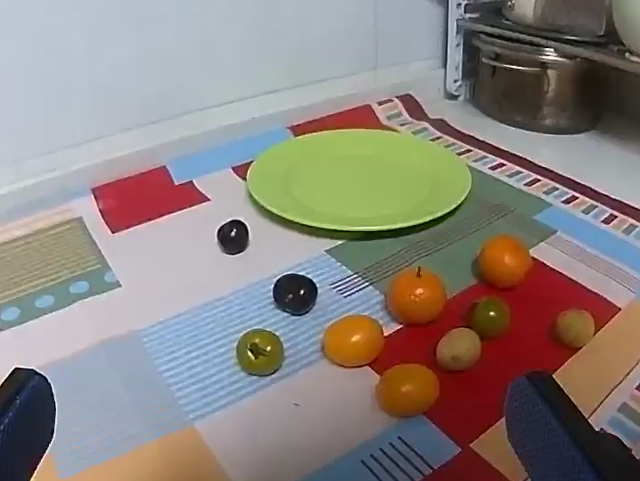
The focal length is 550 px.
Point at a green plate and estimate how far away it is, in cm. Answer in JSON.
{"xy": [338, 181], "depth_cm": 55.3}
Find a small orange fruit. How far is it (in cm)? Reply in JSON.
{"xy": [407, 391], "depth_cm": 28.7}
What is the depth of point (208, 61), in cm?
58.6
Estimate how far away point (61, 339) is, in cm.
37.3
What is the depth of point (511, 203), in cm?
50.3
